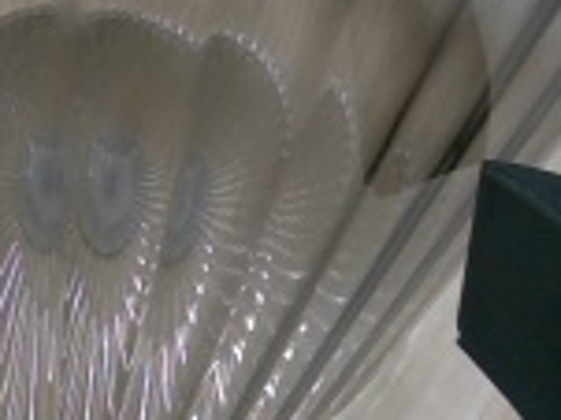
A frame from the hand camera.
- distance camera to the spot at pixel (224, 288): 118 mm
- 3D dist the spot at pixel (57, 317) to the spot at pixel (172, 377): 28 mm
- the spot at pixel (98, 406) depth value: 143 mm
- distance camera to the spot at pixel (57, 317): 119 mm
